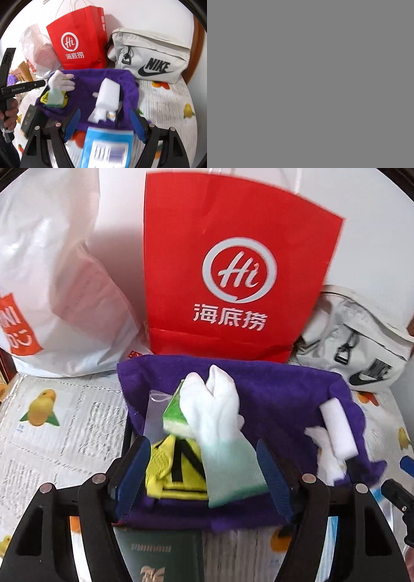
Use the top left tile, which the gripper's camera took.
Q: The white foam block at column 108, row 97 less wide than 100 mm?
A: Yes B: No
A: A
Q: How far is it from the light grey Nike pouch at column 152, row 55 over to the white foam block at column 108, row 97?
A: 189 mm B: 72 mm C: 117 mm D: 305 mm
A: A
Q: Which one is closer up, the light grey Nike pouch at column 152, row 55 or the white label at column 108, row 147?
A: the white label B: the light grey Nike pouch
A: A
